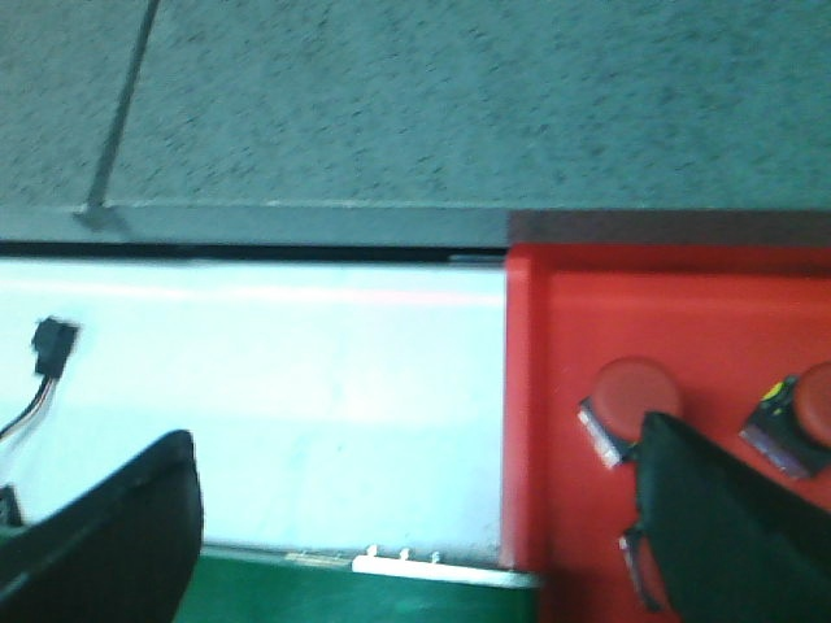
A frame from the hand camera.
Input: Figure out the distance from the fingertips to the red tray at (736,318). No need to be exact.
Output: The gap between the jaw tips and the red tray at (736,318) is about 12 inches.
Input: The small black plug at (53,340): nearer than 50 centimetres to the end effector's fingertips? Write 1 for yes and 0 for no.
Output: 1
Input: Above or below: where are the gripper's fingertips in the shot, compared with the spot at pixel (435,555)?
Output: The gripper's fingertips appear above the spot at pixel (435,555) in the shot.
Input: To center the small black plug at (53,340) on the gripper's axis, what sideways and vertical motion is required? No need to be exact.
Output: The in-plane displacement from the gripper axis to the small black plug at (53,340) amounts to 9 inches left and 4 inches down.
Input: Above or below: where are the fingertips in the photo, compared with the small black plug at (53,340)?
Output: In the photo, the fingertips are below the small black plug at (53,340).
